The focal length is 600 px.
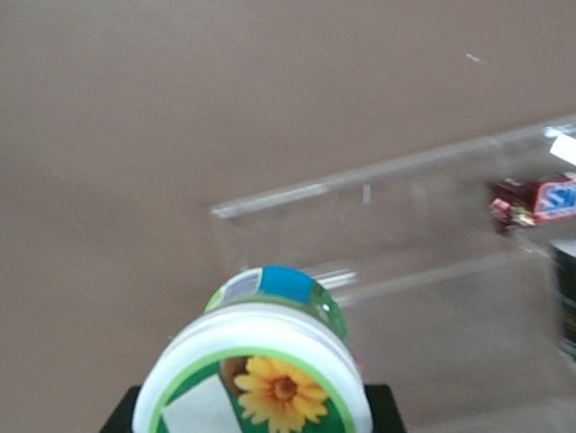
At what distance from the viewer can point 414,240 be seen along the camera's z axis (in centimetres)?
49.7

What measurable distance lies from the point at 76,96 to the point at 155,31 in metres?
0.088

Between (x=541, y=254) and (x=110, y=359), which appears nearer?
(x=541, y=254)

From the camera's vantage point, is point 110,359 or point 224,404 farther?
point 110,359

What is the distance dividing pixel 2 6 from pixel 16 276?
0.234 meters

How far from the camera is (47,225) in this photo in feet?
1.716

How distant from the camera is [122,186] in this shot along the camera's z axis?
1.688 ft

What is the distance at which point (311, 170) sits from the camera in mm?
500

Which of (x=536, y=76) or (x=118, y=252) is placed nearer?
(x=536, y=76)

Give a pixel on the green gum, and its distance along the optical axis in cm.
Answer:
[255,432], 13.0 cm

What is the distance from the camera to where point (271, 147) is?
50.1 centimetres

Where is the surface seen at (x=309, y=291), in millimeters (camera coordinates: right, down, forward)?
(7, 24, 191)

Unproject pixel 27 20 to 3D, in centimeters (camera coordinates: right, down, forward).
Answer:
(-22.4, -16.8, 50.9)

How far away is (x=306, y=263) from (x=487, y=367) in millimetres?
174

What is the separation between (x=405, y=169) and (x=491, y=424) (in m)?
0.213

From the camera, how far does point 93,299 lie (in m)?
0.525

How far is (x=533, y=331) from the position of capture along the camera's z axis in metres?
0.487

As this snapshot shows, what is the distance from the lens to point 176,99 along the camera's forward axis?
504 mm
